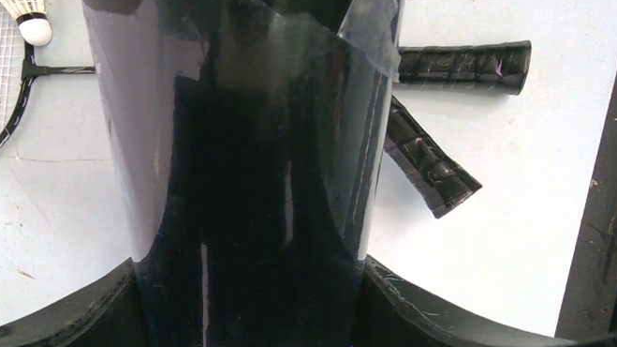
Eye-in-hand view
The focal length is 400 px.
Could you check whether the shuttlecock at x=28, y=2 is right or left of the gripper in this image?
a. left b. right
a.
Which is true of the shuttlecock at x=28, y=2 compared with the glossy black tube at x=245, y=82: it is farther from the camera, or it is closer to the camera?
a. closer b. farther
b.
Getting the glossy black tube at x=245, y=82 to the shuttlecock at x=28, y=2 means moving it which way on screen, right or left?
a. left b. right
a.
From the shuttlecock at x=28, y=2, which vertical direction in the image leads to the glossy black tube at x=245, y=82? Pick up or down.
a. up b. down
b.
